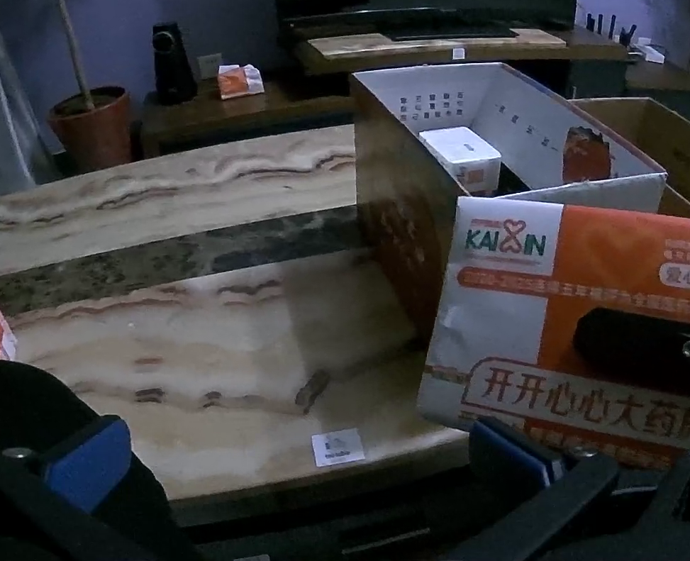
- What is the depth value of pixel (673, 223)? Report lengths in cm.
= 16
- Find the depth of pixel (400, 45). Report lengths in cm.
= 149
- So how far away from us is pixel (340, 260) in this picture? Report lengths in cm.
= 69
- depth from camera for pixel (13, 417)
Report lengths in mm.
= 256
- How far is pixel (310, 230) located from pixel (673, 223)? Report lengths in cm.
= 61
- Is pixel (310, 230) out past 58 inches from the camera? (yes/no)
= No.
